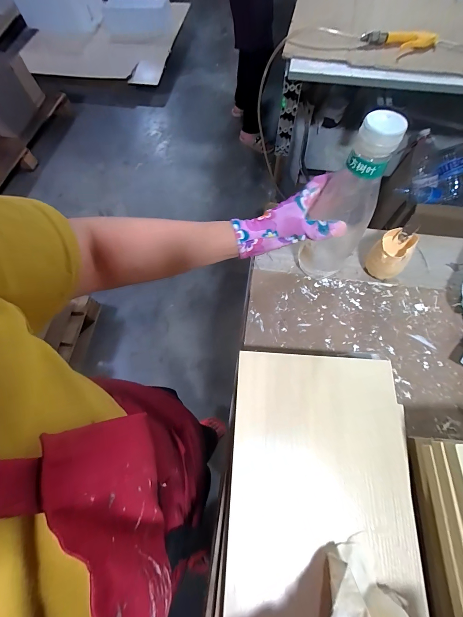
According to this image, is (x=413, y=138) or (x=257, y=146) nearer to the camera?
(x=413, y=138)

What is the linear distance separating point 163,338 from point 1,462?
1283 millimetres

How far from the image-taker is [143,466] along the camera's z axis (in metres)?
0.208

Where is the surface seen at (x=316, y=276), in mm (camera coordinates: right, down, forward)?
(140, -52, 441)

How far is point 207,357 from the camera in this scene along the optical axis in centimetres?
130.9

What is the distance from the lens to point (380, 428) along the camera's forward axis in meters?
0.327

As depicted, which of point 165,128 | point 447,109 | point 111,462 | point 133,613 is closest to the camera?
point 133,613

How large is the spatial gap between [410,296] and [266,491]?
1.192ft

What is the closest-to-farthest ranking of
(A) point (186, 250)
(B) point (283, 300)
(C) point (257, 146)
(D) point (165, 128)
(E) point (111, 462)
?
(E) point (111, 462), (A) point (186, 250), (B) point (283, 300), (C) point (257, 146), (D) point (165, 128)

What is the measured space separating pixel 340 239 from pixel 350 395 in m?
0.232

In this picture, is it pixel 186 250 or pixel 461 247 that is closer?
pixel 186 250

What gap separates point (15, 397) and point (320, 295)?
40.1 cm

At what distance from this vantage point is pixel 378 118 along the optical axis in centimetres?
26.1

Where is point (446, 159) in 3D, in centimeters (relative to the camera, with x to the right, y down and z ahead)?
(85.5, -59.1, 106.5)

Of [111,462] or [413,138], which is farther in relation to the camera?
[413,138]

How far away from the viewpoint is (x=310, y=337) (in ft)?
1.358

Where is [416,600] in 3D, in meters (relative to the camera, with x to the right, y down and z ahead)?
(0.184, 0.289, 0.266)

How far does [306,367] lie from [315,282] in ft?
0.526

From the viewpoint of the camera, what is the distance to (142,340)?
4.615 feet

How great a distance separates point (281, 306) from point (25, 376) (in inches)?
13.60

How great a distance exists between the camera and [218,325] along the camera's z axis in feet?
4.477

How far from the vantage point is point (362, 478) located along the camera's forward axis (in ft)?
1.005

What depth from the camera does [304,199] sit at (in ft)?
1.149
